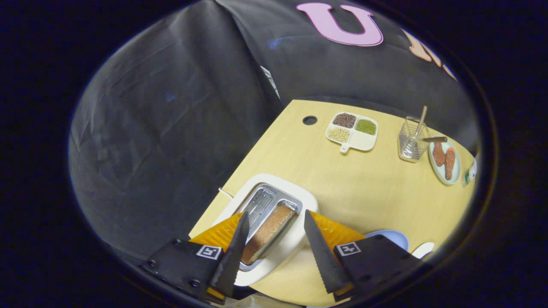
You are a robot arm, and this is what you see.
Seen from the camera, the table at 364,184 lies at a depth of 30 cm.
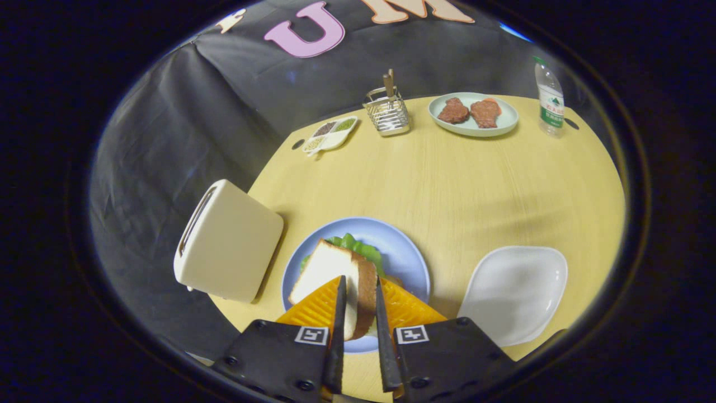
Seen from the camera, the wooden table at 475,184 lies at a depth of 24 cm.
